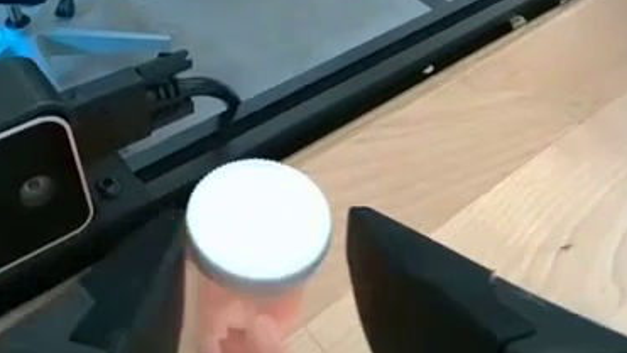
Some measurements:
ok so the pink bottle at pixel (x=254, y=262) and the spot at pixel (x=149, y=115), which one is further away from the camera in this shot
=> the spot at pixel (x=149, y=115)
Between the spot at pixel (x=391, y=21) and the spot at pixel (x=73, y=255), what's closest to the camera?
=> the spot at pixel (x=73, y=255)
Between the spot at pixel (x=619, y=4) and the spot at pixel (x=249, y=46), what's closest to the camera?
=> the spot at pixel (x=619, y=4)
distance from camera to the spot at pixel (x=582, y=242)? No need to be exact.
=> about 19 cm
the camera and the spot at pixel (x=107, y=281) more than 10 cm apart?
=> no
